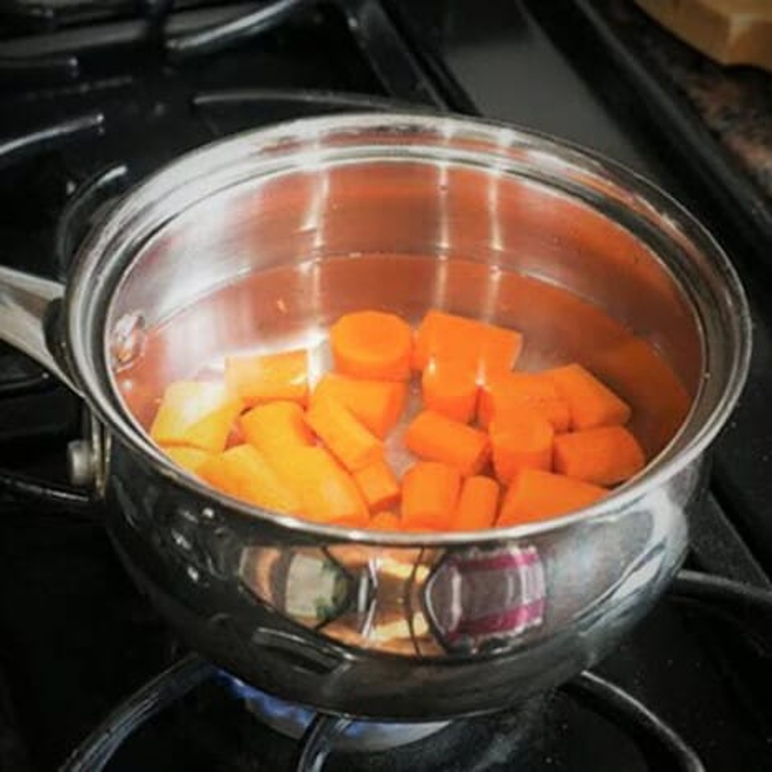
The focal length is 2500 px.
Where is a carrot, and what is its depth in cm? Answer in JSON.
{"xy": [545, 497], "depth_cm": 73.2}
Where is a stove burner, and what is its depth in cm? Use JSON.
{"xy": [347, 733], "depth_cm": 72.7}
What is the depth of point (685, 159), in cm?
89.5
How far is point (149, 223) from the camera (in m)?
0.742
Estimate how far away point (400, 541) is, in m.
0.624
